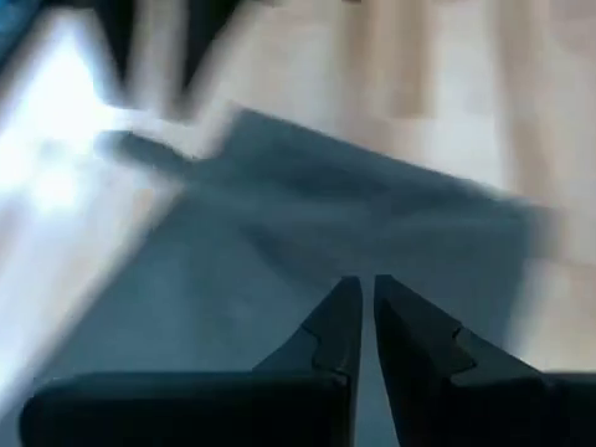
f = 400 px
The z-distance from the camera to the surface at [222, 279] is 0.258 meters.
The z-distance from the camera to the surface at [236, 189] is 0.291 meters.
The z-distance from the camera to the surface at [129, 183] is 0.332 meters.
